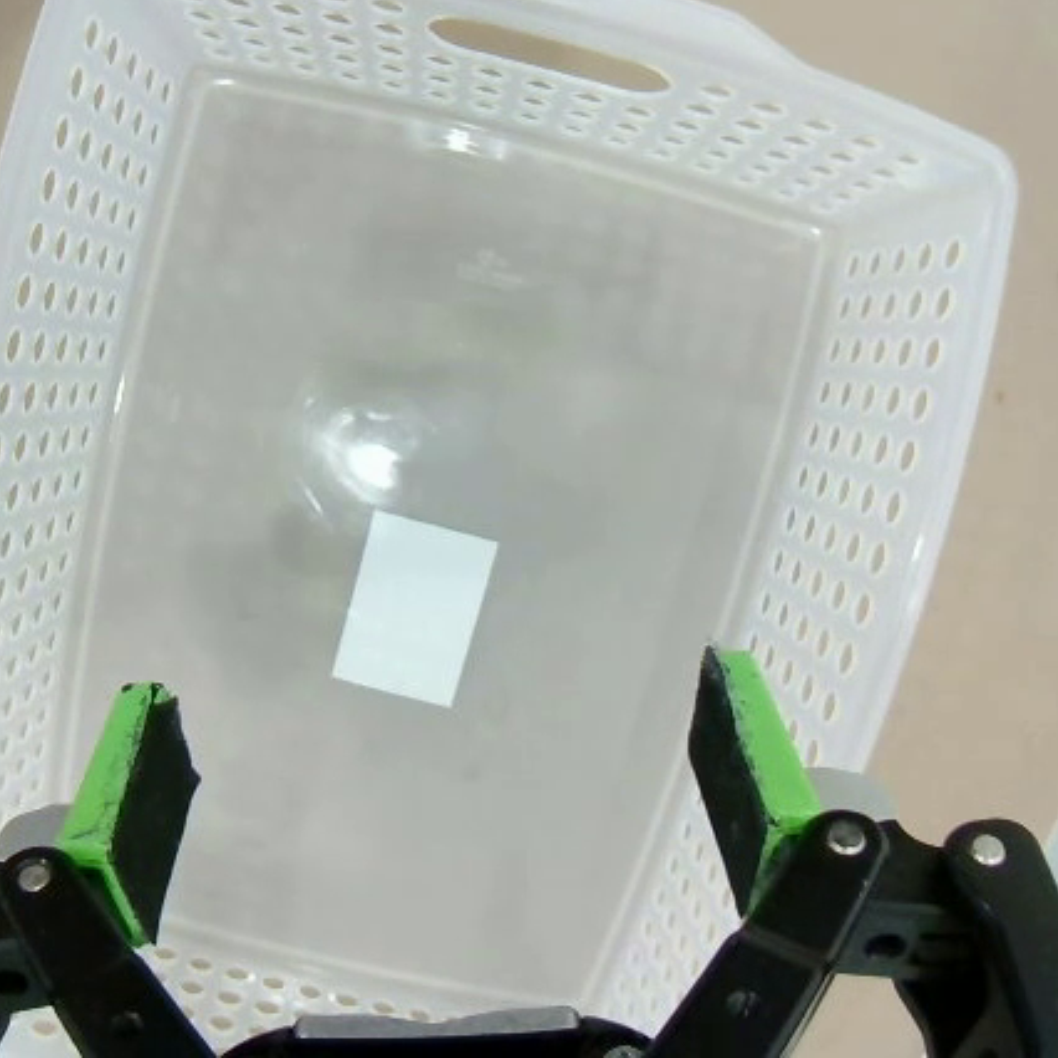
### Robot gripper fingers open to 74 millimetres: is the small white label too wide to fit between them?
No

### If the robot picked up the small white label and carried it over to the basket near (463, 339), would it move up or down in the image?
Up

